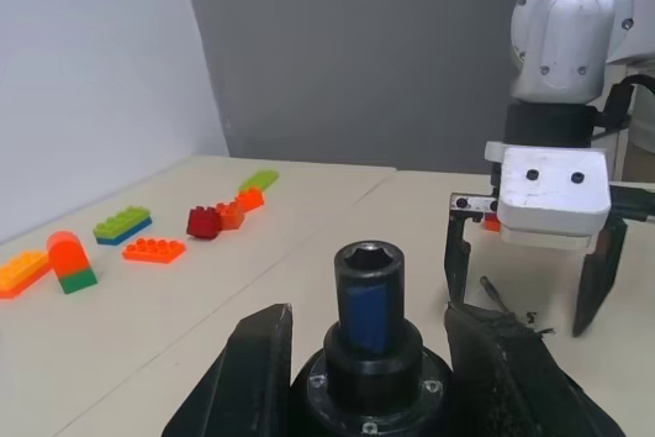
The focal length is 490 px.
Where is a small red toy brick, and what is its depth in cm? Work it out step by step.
Position in the image: (204, 225)
Edges: (187, 221), (220, 224)
Size in pixels = sqrt((220 - 187)^2 + (224 - 221)^2) = 33 px
Actual size ≈ 3.4 cm
Depth = focal length * actual size / size in pixels = 490 * 3.4 / 33 = 50.5 cm
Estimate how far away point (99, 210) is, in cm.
63.8
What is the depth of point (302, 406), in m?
0.082
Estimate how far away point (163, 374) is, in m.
0.317
